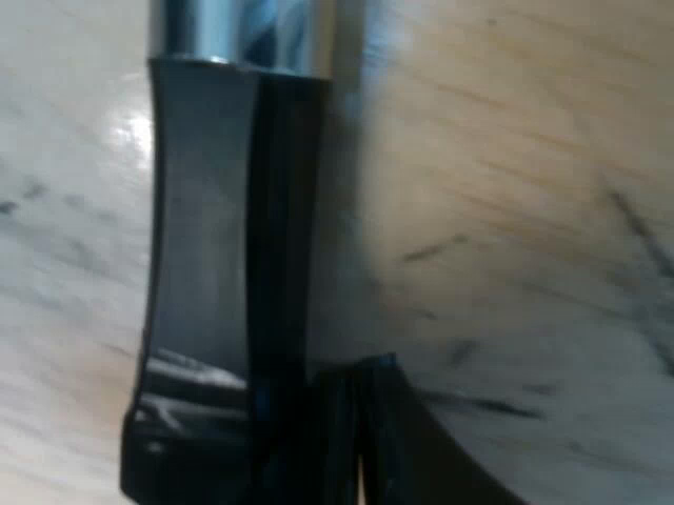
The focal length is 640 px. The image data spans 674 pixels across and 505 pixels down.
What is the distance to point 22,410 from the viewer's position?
12.7 cm

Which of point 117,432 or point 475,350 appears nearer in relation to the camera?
point 475,350

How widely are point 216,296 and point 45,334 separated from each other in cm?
5.5

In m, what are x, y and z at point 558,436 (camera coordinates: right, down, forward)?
(0.034, 0.028, 0.105)

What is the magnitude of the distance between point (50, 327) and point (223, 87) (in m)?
0.067

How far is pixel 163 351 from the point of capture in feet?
0.278

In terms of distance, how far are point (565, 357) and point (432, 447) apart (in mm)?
33

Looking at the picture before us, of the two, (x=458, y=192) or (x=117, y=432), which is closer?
(x=458, y=192)

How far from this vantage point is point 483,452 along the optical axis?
0.109 m

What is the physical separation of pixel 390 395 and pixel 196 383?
2.7 cm

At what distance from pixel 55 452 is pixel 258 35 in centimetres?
9.7

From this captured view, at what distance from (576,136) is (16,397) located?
112mm

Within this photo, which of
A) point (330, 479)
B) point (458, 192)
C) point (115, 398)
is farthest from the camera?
point (115, 398)

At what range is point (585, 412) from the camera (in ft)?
0.336

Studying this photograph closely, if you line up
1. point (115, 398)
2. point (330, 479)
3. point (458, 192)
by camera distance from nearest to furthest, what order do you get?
point (330, 479) → point (458, 192) → point (115, 398)

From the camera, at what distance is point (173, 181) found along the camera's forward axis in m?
0.079

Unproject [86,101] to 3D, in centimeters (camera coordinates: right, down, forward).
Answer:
(-4.1, -2.6, 10.2)

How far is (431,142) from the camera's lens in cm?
9.3

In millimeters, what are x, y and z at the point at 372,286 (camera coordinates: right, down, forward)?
(4, 4, 102)

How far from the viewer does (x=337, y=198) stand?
3.88 inches

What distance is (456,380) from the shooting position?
0.345 feet

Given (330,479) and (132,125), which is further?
(132,125)

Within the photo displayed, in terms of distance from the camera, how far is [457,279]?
9.9cm
